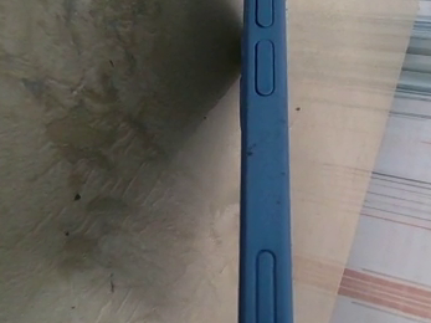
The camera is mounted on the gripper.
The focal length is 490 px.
| deeper of the blue phone at (267, 159) and point (161, 110) | point (161, 110) |
| depth to point (364, 117) (m) | 0.351 |
| distance from the desk at (51, 222) to the blue phone at (267, 159) (m) | 0.049 |
| depth to point (400, 93) (m) | 0.520 |
| sensor-to-desk at (51, 222) distance (m) | 0.101 |
